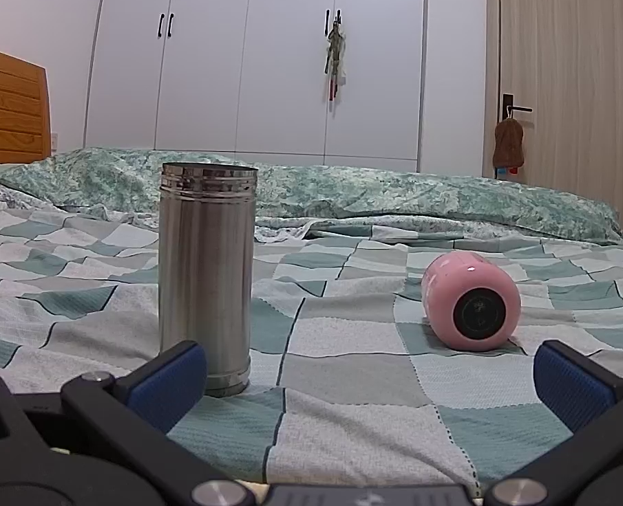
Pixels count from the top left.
What's the depth of the surface at (x=339, y=225) in this frame? Use centimetres. Return JSON.
=> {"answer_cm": 113}
Need depth of the surface at (x=113, y=62) from the camera. Use centimetres. Return JSON.
=> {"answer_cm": 245}
Please report the distance between the lens and the surface at (x=373, y=26). Use centimetres. Return JSON.
=> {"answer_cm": 227}
What distance is there between the surface at (x=346, y=12) and the surface at (x=412, y=146)? Use centimetres. Return JSON.
=> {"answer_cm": 73}
From this vantage point, how far off is the surface at (x=412, y=146)? Use centimetres. Return JSON.
=> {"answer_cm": 232}
how far away is the surface at (x=286, y=108) from the surface at (x=339, y=225)
Use centimetres. Return JSON.
=> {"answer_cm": 139}
What's the depth of the surface at (x=346, y=12) in this frame? Use centimetres. Return JSON.
=> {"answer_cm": 228}
